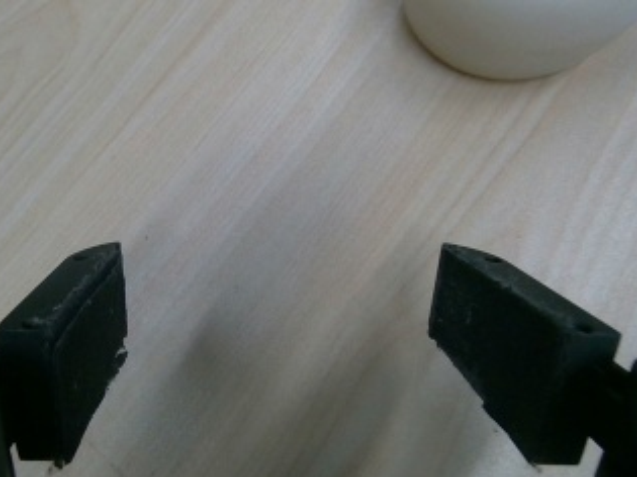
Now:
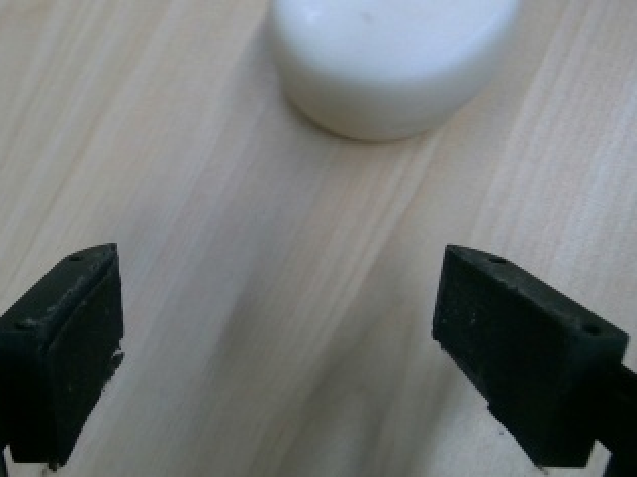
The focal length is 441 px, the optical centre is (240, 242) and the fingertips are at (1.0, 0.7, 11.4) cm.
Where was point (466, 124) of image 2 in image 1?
[595, 70]
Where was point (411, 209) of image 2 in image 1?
[512, 165]
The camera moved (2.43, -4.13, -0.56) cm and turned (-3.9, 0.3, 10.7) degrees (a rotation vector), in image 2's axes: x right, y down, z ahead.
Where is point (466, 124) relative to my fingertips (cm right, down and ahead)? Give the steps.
Same point in image 1: (595, 70)
Lens distortion: small
Without the rotation = (595, 70) rotated by (3.9, -0.3, -10.7) degrees = (561, -30)
Disparity in y = -30 - 124 = -154 px
Pixels from centre = -30 - 242 = -272 px
Depth = (focal length × move down - pixels from centre × move ahead) / disparity = (441 × (-4.13) - (-272) × (-0.56)) / (-154) = (-1821.33 - 152.32) / (-154) = -1973.65 / (-154) = 12.8 cm
Right of the camera = (x - centre x) × depth / focal length = (466 - 240) × 12.8 / 441 = 6.6 cm
Down from the camera = (y - centre y) × depth / focal length = (124 - 242) × 12.8 / 441 = -3.4 cm
From the fingertips = (right, down, depth) - fingertips = (6.6, -3.4, 12.8) - (1.0, 0.7, 11.4) = (5.6, -4.1, 1.4) cm
If I closed now, would that point be between the fingertips? no
